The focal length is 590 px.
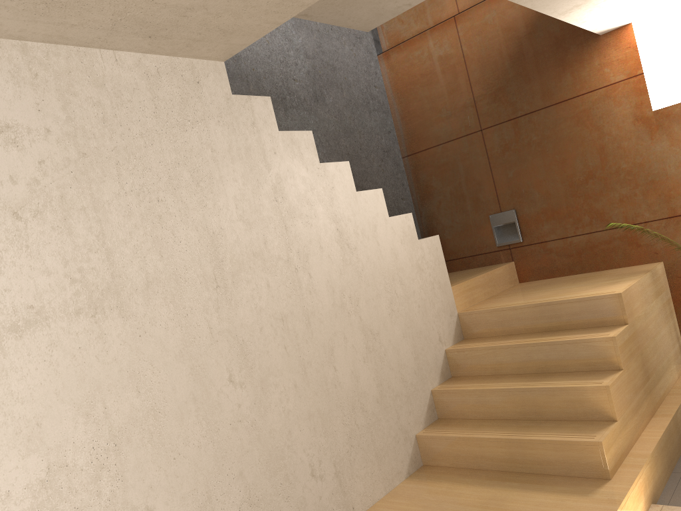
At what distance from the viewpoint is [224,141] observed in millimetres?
2732

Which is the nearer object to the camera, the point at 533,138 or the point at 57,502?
the point at 57,502

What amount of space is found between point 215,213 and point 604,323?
2.25 meters

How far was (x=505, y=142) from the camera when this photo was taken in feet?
15.1

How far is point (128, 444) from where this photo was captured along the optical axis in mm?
2154

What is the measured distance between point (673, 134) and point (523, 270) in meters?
1.42

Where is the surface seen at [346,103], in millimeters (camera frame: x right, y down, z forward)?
(51, -1230, 4774)

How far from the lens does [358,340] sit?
3.18m

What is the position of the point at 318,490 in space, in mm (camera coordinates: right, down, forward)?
(-102, 1111, 2787)

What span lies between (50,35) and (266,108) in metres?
1.07

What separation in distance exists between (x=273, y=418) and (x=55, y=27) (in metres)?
1.79

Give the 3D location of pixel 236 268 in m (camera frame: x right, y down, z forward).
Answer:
(-0.47, 0.06, 2.66)

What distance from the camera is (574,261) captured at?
4393 millimetres

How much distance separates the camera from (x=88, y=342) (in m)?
2.11

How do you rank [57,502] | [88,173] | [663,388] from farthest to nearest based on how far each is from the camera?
[663,388] > [88,173] > [57,502]

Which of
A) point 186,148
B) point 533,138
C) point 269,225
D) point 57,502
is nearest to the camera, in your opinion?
point 57,502

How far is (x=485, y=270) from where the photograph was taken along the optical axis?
454 centimetres

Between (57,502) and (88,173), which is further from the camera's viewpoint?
(88,173)

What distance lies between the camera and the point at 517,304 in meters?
3.72

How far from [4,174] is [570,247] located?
373cm

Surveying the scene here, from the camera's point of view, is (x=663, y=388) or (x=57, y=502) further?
(x=663, y=388)

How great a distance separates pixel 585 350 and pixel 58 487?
102 inches

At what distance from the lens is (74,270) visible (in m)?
2.12
